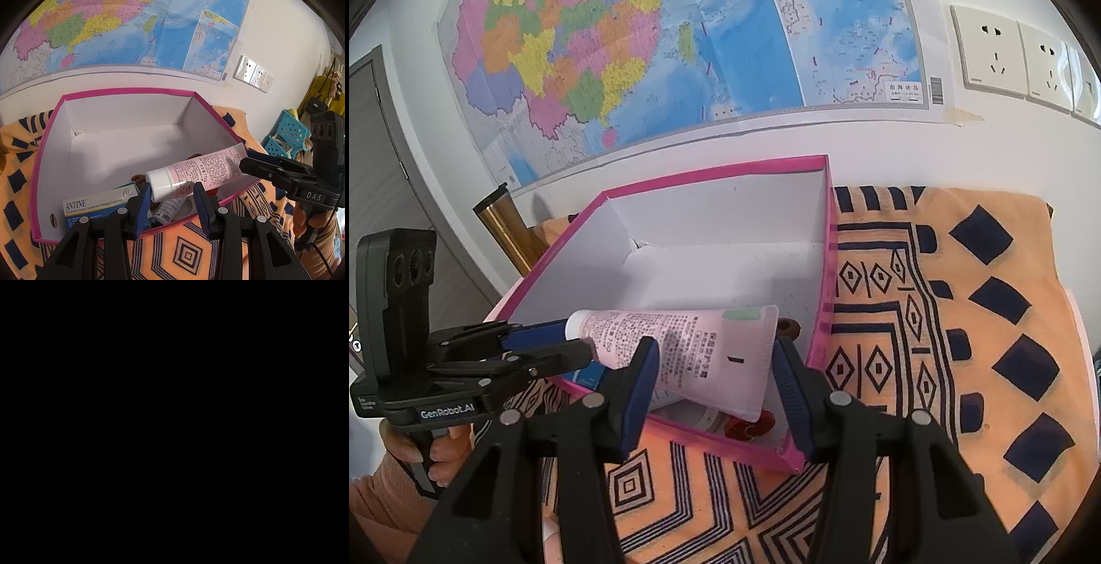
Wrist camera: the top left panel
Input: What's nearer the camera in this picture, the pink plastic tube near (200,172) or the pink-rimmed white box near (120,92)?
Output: The pink plastic tube.
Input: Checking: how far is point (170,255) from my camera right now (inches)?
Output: Approximately 6.0 in.
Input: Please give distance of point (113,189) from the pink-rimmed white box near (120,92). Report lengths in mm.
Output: Approximately 179 mm.
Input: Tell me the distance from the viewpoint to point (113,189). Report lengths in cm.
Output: Approximately 15.7 cm.
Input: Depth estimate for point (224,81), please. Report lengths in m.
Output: Approximately 0.350 m.
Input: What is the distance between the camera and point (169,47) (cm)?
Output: Approximately 23.2 cm.
